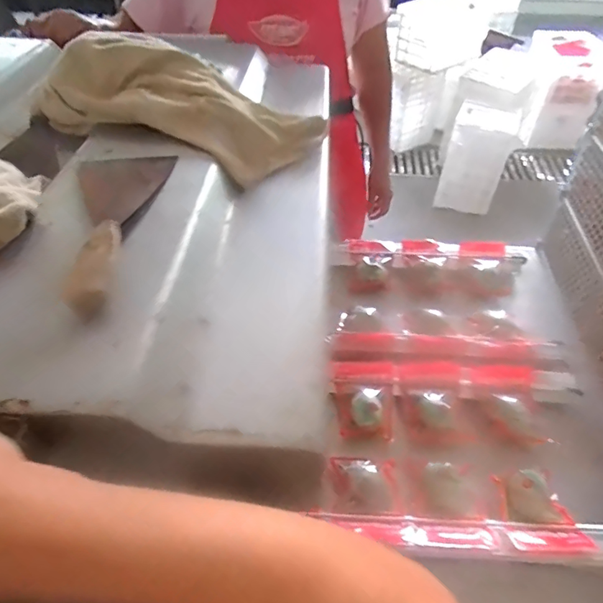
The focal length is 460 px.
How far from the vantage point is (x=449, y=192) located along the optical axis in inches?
92.63

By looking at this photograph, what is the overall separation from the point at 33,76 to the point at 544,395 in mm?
844

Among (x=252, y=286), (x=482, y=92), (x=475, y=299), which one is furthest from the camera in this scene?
(x=482, y=92)

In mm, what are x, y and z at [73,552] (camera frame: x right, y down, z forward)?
(-94, 104, 191)

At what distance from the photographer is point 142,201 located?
40.4 centimetres

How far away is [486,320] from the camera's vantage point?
0.79 m

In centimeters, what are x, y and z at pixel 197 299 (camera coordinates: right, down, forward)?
(-7.9, -0.1, 35.2)

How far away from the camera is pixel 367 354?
716 mm

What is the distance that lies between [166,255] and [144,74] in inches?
11.88

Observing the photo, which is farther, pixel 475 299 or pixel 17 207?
pixel 475 299

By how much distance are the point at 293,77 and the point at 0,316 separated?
76.2cm

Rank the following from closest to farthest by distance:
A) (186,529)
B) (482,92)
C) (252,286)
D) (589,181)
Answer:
(186,529) → (252,286) → (589,181) → (482,92)

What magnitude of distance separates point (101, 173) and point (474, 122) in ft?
6.81

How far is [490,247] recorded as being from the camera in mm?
914

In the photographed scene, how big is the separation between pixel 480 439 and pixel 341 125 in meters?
0.73

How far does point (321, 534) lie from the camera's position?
22.9 cm

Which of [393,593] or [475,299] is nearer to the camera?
[393,593]

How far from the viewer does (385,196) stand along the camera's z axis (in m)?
1.21

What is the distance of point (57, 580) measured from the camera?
0.19m

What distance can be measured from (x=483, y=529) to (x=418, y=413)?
17.0 centimetres

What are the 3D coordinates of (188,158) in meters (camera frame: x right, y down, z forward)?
(-0.114, -0.144, 0.468)

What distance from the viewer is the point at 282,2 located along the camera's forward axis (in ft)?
2.87
